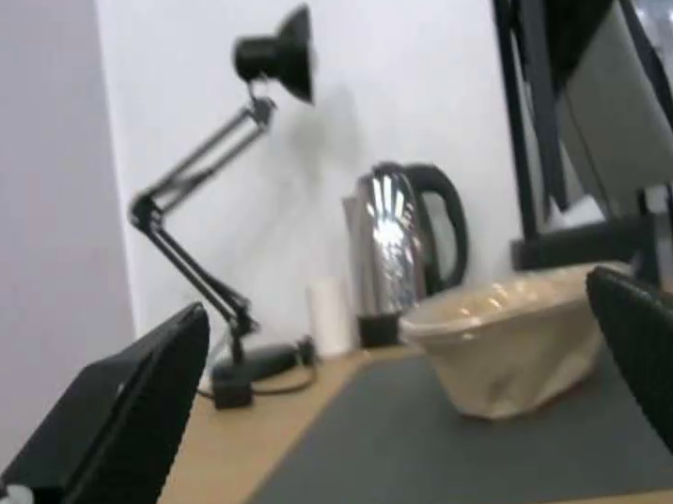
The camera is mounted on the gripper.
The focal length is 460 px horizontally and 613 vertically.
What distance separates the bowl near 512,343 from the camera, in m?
0.304 meters
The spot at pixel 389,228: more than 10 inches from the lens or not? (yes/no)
yes
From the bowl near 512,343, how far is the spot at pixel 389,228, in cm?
45.2 centimeters
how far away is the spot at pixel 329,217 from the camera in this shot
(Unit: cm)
92.8 centimeters
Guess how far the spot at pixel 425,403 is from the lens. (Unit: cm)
41.2 centimeters
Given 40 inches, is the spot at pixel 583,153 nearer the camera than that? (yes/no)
no
